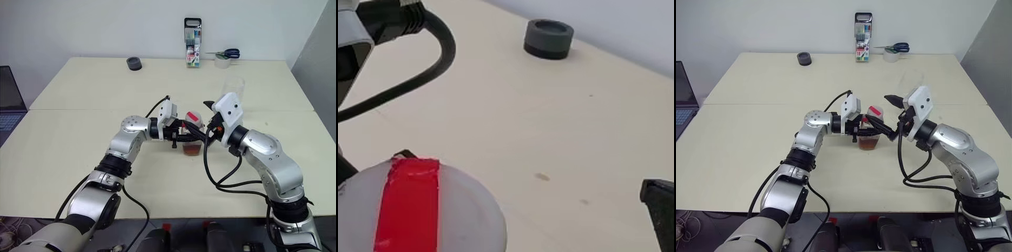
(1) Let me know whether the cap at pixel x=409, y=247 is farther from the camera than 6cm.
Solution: yes
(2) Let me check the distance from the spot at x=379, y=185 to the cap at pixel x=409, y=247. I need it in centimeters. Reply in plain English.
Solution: roughly 1.8cm
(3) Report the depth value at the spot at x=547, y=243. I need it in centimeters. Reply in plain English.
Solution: 33.3cm or so.
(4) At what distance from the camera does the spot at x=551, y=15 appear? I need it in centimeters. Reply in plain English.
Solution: Its depth is about 76.1cm.
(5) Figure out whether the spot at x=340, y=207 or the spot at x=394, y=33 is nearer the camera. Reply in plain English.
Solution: The spot at x=340, y=207, by the look of it.
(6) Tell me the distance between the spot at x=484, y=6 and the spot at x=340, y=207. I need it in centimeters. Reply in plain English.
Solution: Looks like 73.8cm.
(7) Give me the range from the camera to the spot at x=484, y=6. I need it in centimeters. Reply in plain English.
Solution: The depth is 79.7cm.
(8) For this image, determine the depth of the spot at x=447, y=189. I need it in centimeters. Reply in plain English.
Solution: 10.2cm or so.
